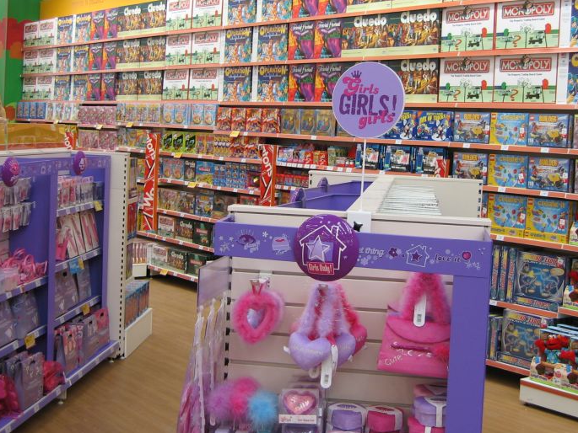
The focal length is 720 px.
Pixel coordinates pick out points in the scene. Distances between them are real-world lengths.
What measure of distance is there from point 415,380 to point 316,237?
60 centimetres

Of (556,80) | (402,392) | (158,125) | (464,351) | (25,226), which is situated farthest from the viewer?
(158,125)

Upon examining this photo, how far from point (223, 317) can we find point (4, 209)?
2268 mm

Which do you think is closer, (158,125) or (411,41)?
(411,41)

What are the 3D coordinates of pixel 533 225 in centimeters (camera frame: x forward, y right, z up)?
(508, 172, -6)

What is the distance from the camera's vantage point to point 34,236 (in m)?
4.22

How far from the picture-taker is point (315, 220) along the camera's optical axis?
1.81 metres

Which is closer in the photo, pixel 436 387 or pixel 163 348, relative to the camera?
pixel 436 387

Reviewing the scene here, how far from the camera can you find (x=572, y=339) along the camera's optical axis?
458 cm

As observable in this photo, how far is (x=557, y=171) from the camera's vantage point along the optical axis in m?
4.94

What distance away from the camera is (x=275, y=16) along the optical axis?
6.87 m

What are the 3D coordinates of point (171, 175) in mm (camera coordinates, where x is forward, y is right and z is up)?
(8123, -1322, 462)

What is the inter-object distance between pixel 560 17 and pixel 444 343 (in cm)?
375

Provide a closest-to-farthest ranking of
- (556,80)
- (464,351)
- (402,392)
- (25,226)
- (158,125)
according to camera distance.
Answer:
(464,351), (402,392), (25,226), (556,80), (158,125)

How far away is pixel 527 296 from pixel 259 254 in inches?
145

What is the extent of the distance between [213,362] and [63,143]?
3.44 metres

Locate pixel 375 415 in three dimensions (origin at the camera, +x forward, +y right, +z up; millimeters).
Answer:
(1966, 233, -540)

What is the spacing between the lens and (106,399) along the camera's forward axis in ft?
14.8

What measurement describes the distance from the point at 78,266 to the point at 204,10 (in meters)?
3.99

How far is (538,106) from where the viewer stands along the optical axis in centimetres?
503

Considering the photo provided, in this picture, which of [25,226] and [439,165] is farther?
[439,165]

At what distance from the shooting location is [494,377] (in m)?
5.31

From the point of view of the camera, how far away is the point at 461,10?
5400 mm
